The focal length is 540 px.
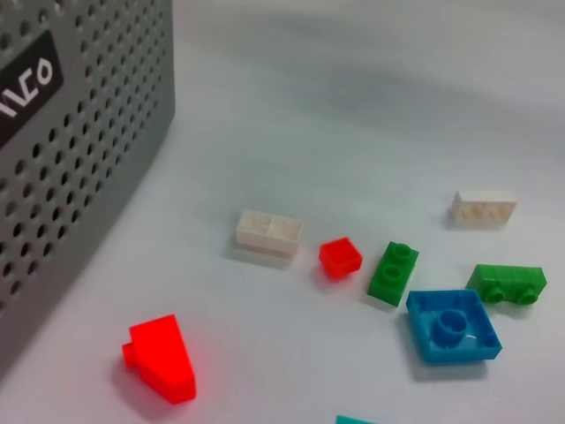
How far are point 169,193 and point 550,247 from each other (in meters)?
0.208

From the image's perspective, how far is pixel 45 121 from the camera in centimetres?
19.1

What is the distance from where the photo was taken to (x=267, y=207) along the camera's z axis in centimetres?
29.6

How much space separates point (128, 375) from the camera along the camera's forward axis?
21.8 cm

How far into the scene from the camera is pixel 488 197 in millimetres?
294

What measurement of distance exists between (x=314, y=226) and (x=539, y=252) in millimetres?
119

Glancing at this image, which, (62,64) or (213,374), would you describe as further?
(213,374)

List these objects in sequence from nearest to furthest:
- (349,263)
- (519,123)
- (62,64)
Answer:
(62,64) → (349,263) → (519,123)

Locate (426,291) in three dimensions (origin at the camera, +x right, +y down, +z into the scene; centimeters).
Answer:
(6.8, 3.5, 24.4)

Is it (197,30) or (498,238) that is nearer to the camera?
(498,238)

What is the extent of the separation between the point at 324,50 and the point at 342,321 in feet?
0.854

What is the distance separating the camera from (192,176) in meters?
0.310

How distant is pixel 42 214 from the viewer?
20.2cm

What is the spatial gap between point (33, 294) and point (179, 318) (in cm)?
6.1

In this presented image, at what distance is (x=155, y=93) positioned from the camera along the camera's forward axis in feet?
0.953

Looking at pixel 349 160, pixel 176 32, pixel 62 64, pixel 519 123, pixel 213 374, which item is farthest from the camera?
pixel 176 32

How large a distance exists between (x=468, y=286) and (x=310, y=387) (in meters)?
0.097

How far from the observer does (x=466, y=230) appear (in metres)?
0.294

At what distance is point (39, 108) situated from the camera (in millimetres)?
186

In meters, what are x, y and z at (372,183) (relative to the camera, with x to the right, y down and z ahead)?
(0.056, -0.019, 0.317)

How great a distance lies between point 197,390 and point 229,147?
0.162 m

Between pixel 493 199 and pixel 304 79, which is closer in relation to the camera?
pixel 493 199

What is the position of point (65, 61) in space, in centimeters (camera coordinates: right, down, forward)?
(-7.6, -5.6, 19.6)
